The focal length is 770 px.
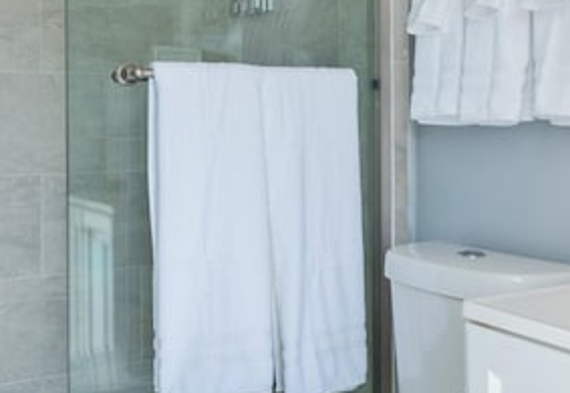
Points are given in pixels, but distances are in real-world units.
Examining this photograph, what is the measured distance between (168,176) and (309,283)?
43 centimetres

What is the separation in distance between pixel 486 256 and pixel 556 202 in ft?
0.61

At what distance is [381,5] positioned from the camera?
1966 millimetres

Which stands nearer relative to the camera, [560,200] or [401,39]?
[560,200]

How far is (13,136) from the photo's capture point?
7.30ft

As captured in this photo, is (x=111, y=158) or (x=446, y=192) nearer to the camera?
(x=111, y=158)

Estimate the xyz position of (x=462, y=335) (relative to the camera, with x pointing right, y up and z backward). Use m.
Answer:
(0.35, -0.28, -1.57)

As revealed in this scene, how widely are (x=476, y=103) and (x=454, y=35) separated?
6.7 inches

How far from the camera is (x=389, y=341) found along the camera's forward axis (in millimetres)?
2004

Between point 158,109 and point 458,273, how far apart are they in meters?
0.69

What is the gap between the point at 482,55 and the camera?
64.8 inches

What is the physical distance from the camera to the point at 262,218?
1706 mm

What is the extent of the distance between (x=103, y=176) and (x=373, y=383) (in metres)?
0.88

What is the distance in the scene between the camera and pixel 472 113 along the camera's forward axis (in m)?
1.68

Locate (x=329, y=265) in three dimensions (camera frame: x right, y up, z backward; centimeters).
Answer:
(10, -16, -183)

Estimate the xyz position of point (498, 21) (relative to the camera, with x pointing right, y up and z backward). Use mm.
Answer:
(447, 368, -1592)

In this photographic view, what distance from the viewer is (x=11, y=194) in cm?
223

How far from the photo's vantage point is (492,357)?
1.16 meters

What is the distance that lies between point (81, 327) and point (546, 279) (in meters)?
0.95

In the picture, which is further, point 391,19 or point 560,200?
point 391,19

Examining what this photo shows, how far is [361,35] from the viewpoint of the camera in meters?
1.94
